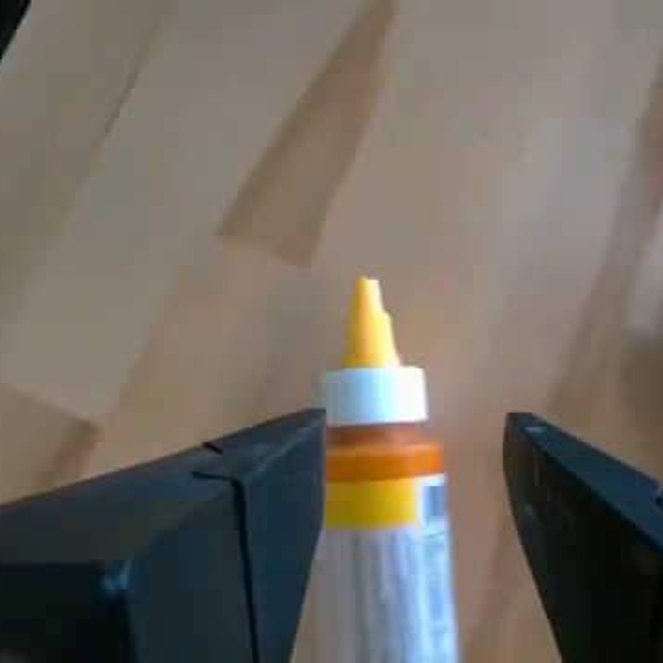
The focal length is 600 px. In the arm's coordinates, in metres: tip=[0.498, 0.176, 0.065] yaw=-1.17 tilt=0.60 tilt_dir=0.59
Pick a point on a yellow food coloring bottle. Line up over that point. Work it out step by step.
Yellow food coloring bottle: at (383, 498)
Going straight down, the gripper lands at: (430, 442)
Gap right in the image ≈ -0.011 m
Gap up in the image ≈ -0.013 m
Image right, in the arm's axes = (cos(yaw), sin(yaw)) = (cos(-1.17), sin(-1.17)) = (0.390, -0.921)
Image up, in the arm's axes = (-sin(yaw), cos(yaw)) = (0.921, 0.390)
Move = gap right · image right + gap up · image up = -0.011 · (0.390, -0.921) + (-0.013) · (0.921, 0.390) = (-0.016, 0.005) m
Target = tip + move = (0.498, 0.176) + (-0.016, 0.005) = (0.482, 0.181) m
Length of the move = √((-0.016)² + 0.005²) = 0.017 m
Lined up to begin with (within 0.02 m)? 0.017 < 0.02, so yes
